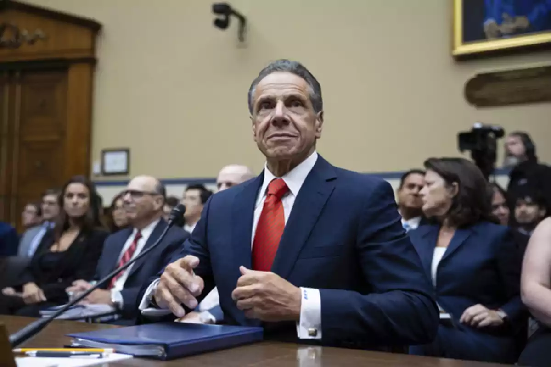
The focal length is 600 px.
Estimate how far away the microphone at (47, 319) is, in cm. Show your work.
Edge pixels: (11, 347), (184, 211)
Actual size across the view ~ 42.7 cm
Apparent size = sqrt((184 - 11)**2 + (347 - 211)**2) = 220 px
Depth = focal length * actual size / apparent size = 600 * 42.7 / 220 = 116.5 cm
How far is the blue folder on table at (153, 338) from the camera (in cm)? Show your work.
Edge pixels: (75, 345), (263, 331)
Actual size across the view ~ 34.7 cm
Apparent size = sqrt((263 - 75)**2 + (345 - 331)**2) = 189 px
Depth = focal length * actual size / apparent size = 600 * 34.7 / 189 = 110.2 cm
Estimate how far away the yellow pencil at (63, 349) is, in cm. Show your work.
Edge pixels: (12, 350), (114, 350)
Actual size across the view ~ 18.0 cm
Apparent size = 114 - 12 = 102 px
Depth = focal length * actual size / apparent size = 600 * 18.0 / 102 = 105.9 cm
